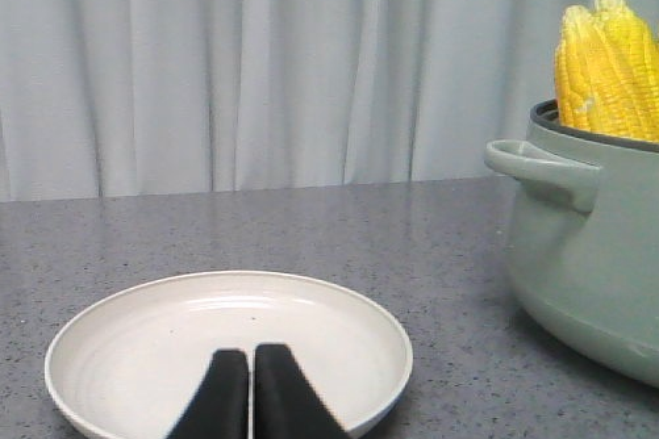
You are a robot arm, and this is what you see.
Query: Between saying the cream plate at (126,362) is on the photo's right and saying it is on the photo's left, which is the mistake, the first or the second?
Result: The first
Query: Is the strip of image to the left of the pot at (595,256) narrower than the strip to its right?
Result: No
